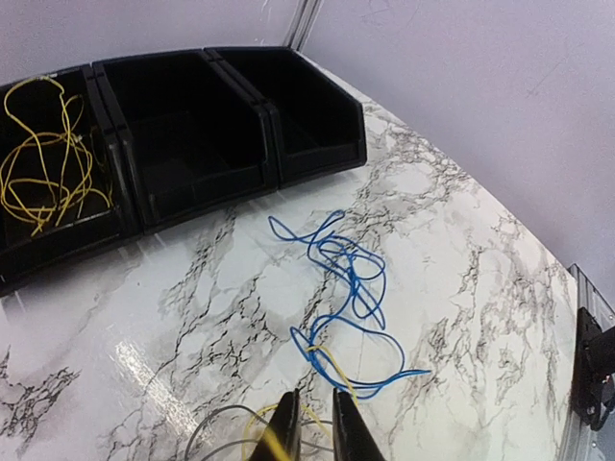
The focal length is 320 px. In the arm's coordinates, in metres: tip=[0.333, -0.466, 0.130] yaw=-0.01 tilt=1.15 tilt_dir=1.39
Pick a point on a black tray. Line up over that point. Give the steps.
Black tray: pixel (317, 119)
Going straight down, the gripper lands at: (253, 432)
Offset right in the picture: about 0.035 m
Offset up in the picture: about 0.313 m
Picture right, in the arm's axes = (cos(yaw), sin(yaw)) = (cos(-0.01), sin(-0.01)) = (1.000, -0.010)
Picture up, in the arm's axes = (-sin(yaw), cos(yaw)) = (0.010, 1.000)
Move = offset right * picture right + offset up * picture up = 0.035 * (1.000, -0.010) + 0.313 * (0.010, 1.000) = (0.038, 0.313) m
Goal = tip + move = (0.333, -0.466) + (0.038, 0.313) = (0.371, -0.153) m
Length of the move = sqrt(0.038^2 + 0.313^2) = 0.315 m
Lined up before moving (within 0.02 m)? 0.315 >= 0.02, so no
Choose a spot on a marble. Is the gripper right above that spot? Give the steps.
Marble: pixel (159, 331)
Going straight down, the gripper lands at: (253, 432)
Offset right in the picture: about -0.069 m
Offset up in the picture: about 0.058 m
Picture right, in the arm's axes = (cos(yaw), sin(yaw)) = (cos(-0.01), sin(-0.01)) = (1.000, -0.010)
Picture up, in the arm's axes = (-sin(yaw), cos(yaw)) = (0.010, 1.000)
Move = offset right * picture right + offset up * picture up = -0.069 * (1.000, -0.010) + 0.058 * (0.010, 1.000) = (-0.068, 0.059) m
Goal = tip + move = (0.333, -0.466) + (-0.068, 0.059) = (0.265, -0.407) m
Length of the move = sqrt((-0.068)^2 + 0.059^2) = 0.090 m
Lined up (within 0.02 m)? 0.090 >= 0.02, so no
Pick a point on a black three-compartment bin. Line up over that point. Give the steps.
Black three-compartment bin: pixel (197, 141)
Going straight down, the gripper lands at: (253, 432)
Offset right in the picture: about -0.088 m
Offset up in the picture: about 0.260 m
Picture right, in the arm's axes = (cos(yaw), sin(yaw)) = (cos(-0.01), sin(-0.01)) = (1.000, -0.010)
Picture up, in the arm's axes = (-sin(yaw), cos(yaw)) = (0.010, 1.000)
Move = offset right * picture right + offset up * picture up = -0.088 * (1.000, -0.010) + 0.260 * (0.010, 1.000) = (-0.085, 0.261) m
Goal = tip + move = (0.333, -0.466) + (-0.085, 0.261) = (0.248, -0.205) m
Length of the move = sqrt((-0.085)^2 + 0.261^2) = 0.274 m
Lined up before moving (within 0.02 m)? 0.274 >= 0.02, so no
